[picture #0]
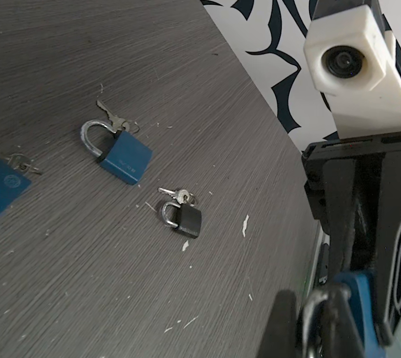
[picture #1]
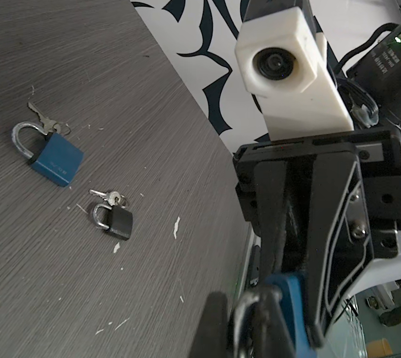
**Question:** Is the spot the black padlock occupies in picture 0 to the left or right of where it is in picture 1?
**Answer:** Right.

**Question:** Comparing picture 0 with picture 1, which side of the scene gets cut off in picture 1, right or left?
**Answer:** Left.

